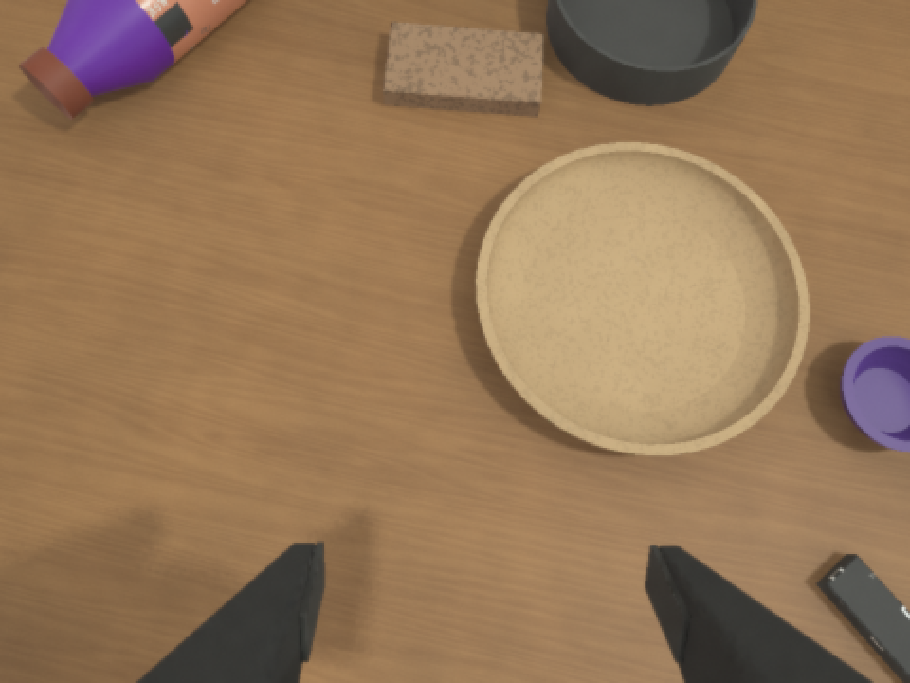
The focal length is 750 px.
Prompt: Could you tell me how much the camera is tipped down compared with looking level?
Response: 72 deg.

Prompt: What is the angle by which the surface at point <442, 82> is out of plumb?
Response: 89 deg.

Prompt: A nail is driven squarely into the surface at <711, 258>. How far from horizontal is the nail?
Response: 90 deg.

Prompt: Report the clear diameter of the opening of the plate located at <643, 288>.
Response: 13.9cm.

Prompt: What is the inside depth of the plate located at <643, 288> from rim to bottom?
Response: 1.6cm.

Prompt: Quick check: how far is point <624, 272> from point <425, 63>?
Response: 14.2cm.

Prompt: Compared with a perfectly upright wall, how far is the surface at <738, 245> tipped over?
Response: 65 deg.

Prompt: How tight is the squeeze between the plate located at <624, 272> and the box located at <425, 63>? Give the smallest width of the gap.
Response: 3.4cm.

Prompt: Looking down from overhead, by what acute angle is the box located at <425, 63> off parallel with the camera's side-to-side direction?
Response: 4 deg.

